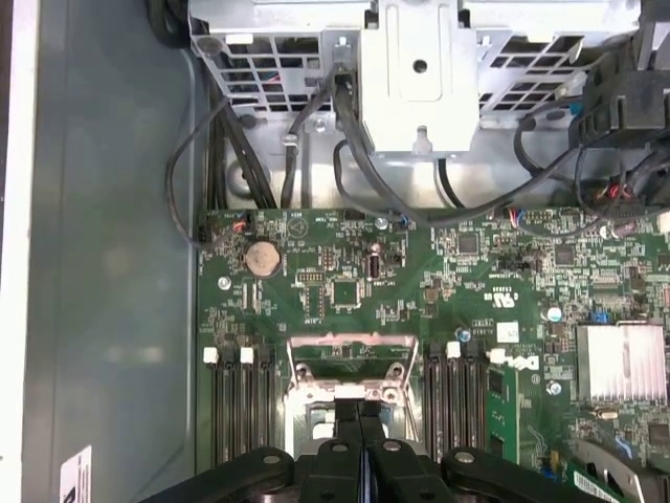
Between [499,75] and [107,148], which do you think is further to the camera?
[499,75]

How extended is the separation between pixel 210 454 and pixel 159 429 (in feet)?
0.175

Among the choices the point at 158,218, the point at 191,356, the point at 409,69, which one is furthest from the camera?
the point at 191,356

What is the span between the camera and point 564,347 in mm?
244

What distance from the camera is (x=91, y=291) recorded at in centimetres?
14.3

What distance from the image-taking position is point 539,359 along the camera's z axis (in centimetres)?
24.4

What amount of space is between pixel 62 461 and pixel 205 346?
0.119 m

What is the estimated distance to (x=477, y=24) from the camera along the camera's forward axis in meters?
0.176

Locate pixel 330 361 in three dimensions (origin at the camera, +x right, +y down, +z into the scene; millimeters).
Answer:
(-1, 62, 245)

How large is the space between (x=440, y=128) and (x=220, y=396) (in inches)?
7.32

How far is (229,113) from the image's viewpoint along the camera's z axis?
10.04 inches

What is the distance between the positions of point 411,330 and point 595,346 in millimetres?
104

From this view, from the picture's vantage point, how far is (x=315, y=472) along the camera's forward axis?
0.096m

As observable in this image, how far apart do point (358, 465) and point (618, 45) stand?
20.9 cm

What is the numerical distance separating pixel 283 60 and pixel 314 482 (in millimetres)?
182

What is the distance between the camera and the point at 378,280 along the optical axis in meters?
0.248

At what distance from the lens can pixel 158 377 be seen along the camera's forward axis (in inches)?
7.88

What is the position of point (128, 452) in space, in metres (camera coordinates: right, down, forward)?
(-0.084, 0.081, 0.169)

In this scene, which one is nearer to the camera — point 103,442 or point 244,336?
point 103,442

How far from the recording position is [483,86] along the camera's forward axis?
0.227m

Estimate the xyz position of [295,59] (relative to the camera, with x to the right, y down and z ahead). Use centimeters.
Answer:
(-1.8, -9.5, 19.9)

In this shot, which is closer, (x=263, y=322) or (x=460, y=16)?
(x=460, y=16)

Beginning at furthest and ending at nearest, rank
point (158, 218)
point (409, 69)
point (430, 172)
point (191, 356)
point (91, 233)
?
point (430, 172), point (191, 356), point (158, 218), point (409, 69), point (91, 233)
